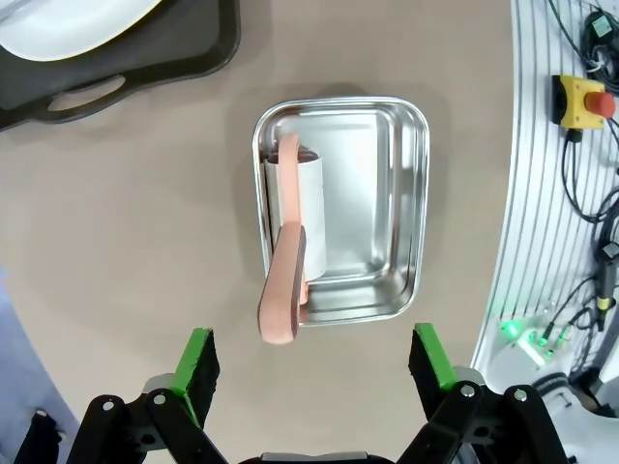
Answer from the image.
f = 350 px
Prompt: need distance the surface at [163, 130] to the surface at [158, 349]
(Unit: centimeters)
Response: The distance is about 24.4 centimeters.

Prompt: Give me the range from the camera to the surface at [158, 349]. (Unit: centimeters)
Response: 36.6 centimeters, roughly.

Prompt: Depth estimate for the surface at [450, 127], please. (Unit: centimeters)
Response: Maybe 29.3 centimeters.

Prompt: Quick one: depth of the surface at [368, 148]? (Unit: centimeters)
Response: The surface at [368, 148] sits about 29.5 centimeters away.

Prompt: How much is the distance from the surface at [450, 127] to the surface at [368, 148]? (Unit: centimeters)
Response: It's about 8.1 centimeters.

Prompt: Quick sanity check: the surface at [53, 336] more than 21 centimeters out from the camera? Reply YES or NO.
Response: YES

